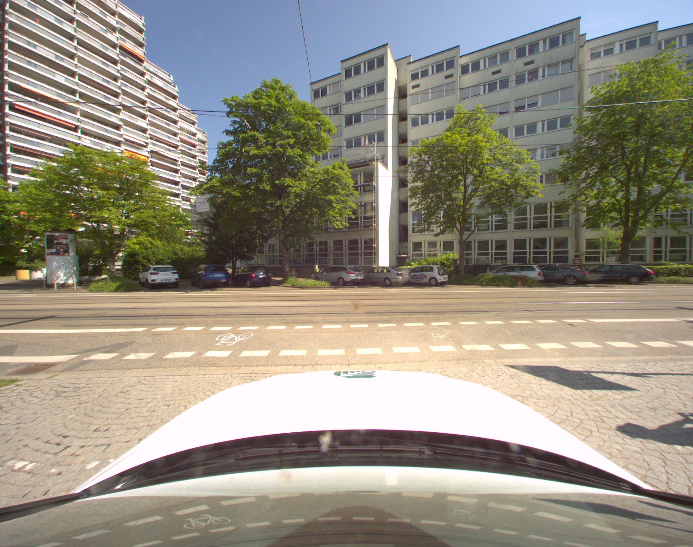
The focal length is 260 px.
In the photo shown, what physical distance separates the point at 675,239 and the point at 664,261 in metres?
5.76

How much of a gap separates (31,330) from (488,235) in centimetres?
3369

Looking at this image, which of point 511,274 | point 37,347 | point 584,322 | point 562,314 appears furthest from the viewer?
point 511,274

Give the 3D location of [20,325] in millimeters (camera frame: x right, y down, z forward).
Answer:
(-9013, 1446, 7054)

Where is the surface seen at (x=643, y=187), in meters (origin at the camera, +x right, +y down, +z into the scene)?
(20.82, -5.92, 18.45)

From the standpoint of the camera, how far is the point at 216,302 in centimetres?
1071

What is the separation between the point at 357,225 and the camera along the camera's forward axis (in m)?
28.1

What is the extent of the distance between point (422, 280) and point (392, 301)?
9.08 meters

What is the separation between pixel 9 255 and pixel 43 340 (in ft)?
138

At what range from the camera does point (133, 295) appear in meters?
14.1

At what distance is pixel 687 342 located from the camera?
16.7 ft

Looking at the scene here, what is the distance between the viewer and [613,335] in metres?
5.57

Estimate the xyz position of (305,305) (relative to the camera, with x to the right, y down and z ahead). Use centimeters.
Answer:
(-170, 124, 976)

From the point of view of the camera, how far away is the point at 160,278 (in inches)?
678

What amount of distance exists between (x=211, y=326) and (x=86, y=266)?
2680 centimetres

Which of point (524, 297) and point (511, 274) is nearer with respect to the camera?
point (524, 297)

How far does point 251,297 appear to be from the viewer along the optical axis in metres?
12.5

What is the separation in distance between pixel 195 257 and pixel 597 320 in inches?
1168

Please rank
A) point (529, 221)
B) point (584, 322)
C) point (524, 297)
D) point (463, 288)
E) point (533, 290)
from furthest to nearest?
point (529, 221)
point (463, 288)
point (533, 290)
point (524, 297)
point (584, 322)

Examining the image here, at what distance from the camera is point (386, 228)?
28626mm

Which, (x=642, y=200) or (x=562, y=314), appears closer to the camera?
(x=562, y=314)

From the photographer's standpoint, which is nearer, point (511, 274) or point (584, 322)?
point (584, 322)

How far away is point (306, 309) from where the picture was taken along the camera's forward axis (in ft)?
29.1
